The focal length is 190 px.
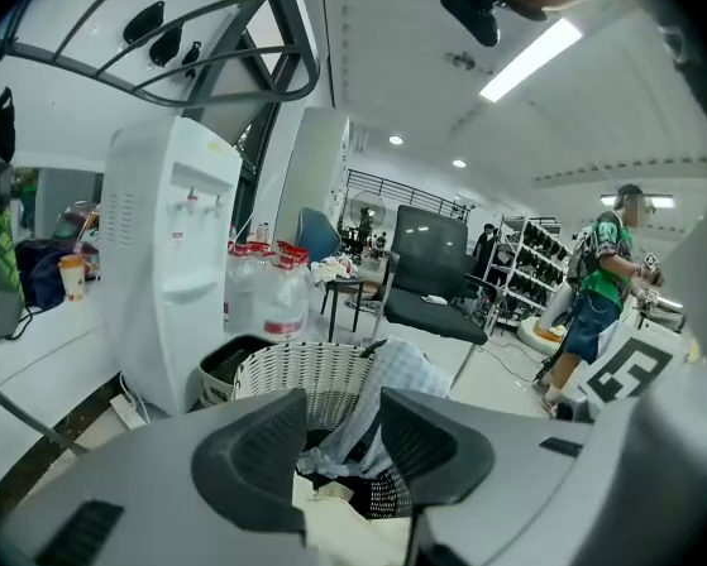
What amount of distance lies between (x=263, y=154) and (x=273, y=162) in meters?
0.128

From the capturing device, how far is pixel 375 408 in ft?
1.223

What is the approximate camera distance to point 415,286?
1.114 metres

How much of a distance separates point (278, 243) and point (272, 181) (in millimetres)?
616

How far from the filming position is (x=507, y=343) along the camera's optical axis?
6.756ft

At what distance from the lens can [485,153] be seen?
2544mm

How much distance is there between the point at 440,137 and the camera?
2.534 metres

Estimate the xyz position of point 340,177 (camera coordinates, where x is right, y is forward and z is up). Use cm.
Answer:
(-12.7, 196.0, 116.4)

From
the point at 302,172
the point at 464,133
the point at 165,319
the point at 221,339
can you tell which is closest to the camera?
the point at 165,319

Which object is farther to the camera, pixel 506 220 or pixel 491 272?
pixel 491 272

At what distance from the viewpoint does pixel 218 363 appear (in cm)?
50.8

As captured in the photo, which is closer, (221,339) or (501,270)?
(221,339)

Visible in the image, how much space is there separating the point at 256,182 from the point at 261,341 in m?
1.509

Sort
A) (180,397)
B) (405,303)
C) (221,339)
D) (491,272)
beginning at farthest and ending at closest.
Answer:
(491,272) → (405,303) → (221,339) → (180,397)

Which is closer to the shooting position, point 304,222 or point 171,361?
point 171,361

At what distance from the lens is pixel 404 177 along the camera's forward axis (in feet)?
19.104

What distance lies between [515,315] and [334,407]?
11.600ft

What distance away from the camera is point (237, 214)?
4.987 ft

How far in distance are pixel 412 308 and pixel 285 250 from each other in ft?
3.069

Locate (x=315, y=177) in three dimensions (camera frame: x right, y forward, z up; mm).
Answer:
(-318, 1528, 921)

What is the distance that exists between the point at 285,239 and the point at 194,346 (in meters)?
1.322

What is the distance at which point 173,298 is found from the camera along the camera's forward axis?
0.342 meters

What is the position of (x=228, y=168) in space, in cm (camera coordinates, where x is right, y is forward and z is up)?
(-34.3, 43.0, 32.7)
